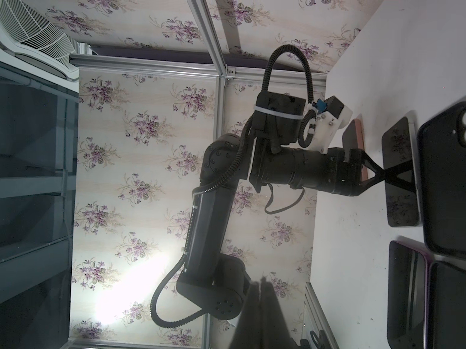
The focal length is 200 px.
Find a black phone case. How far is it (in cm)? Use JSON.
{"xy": [459, 210], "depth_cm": 21.1}
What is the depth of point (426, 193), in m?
0.252
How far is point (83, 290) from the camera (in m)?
0.800
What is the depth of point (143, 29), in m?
0.660
